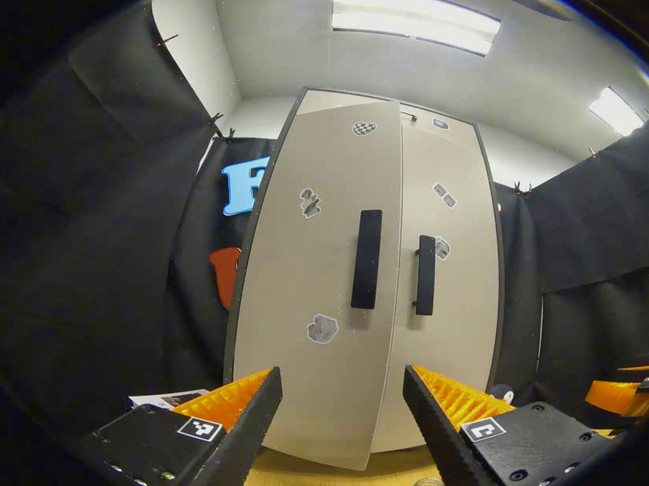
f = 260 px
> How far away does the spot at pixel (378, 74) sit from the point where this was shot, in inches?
The camera is 58.7 inches from the spot at pixel (378, 74).
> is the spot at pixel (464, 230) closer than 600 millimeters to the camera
Yes.
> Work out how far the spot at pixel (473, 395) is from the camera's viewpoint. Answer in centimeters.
It's about 8.6 centimeters away.
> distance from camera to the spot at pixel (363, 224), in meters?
Its depth is about 0.338 meters.
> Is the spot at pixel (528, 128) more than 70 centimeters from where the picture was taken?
Yes.
